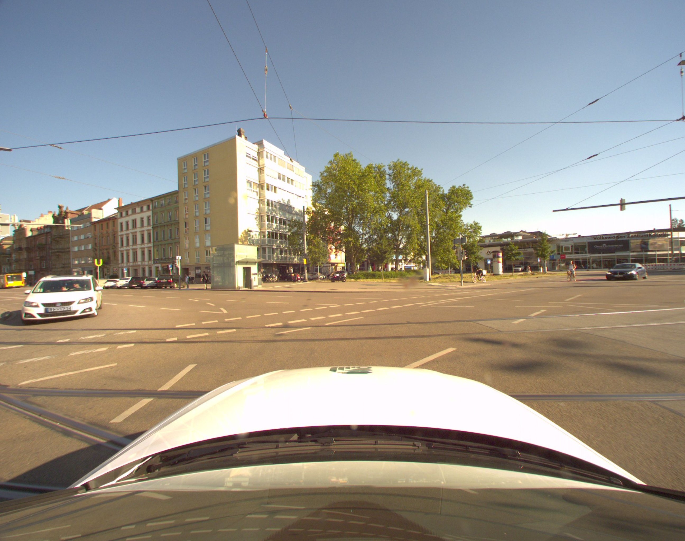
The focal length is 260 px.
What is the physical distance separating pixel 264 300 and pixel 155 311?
15.6ft

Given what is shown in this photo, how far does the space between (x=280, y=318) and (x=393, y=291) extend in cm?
1049

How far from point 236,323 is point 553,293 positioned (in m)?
14.6

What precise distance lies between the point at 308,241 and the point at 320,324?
36.7 m

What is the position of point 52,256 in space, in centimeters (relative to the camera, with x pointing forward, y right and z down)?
(7211, -8288, -361)

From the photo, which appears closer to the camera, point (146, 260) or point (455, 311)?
point (455, 311)

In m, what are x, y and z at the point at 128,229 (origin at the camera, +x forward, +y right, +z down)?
(55.00, -46.93, -8.39)

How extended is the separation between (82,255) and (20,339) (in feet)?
275

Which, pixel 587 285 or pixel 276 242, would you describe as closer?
pixel 587 285

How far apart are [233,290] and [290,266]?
27.3 metres

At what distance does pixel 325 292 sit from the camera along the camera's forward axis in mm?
18456

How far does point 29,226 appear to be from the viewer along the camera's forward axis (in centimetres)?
1896

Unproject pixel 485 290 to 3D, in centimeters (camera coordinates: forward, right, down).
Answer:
(1633, 877, 133)

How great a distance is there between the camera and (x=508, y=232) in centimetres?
6891

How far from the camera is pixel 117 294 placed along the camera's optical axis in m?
21.2

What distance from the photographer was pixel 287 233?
156 feet

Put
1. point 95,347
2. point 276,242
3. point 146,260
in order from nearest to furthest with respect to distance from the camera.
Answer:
point 95,347 → point 276,242 → point 146,260

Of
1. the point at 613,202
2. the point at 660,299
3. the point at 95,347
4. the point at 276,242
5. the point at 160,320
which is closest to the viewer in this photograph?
the point at 95,347

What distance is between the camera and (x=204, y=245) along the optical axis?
43515mm

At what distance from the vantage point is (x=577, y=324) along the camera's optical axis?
246 inches

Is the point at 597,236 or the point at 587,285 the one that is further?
the point at 597,236

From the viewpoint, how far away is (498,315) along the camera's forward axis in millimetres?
7662

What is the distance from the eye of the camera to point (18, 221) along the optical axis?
18.7 m
